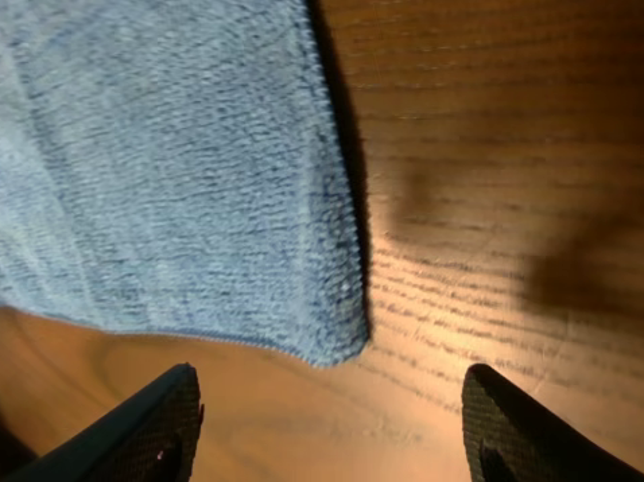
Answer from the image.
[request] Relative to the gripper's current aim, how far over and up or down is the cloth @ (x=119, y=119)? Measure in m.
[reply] 0.076 m left and 0.044 m up to line up with the cloth @ (x=119, y=119).
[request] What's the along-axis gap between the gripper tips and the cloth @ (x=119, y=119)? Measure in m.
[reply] 0.091 m along the approach axis.
